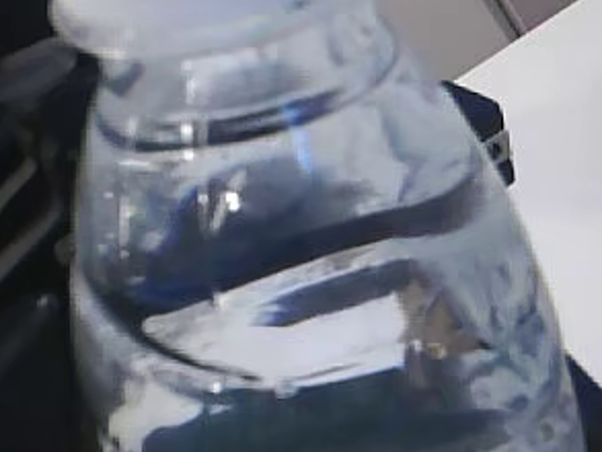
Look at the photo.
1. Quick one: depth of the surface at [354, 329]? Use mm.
about 103 mm
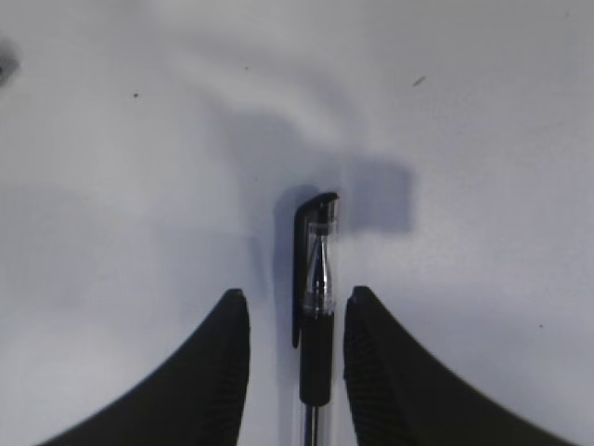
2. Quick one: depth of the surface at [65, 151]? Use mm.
about 138 mm
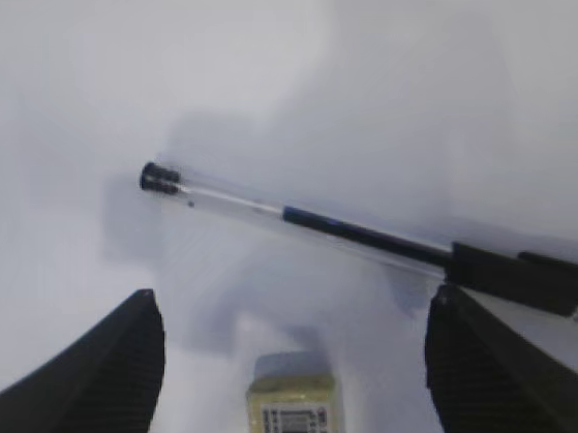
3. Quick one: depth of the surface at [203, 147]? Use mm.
about 143 mm
